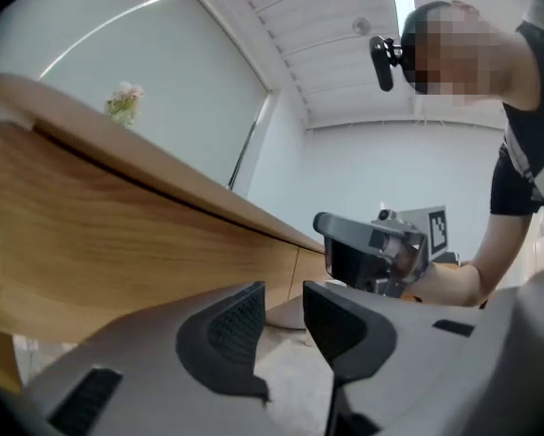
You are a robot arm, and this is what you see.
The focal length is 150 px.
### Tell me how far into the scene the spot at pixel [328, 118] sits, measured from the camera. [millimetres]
Around 2244 mm.

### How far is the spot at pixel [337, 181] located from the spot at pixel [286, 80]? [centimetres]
They're about 164.9 cm apart.

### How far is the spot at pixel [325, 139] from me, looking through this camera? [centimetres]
The spot at pixel [325, 139] sits about 228.2 cm away.

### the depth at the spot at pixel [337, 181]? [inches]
Looks like 79.5 in.

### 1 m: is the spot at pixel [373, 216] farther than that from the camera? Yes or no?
Yes.

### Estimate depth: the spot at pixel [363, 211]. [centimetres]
Estimated at 175.7 cm.

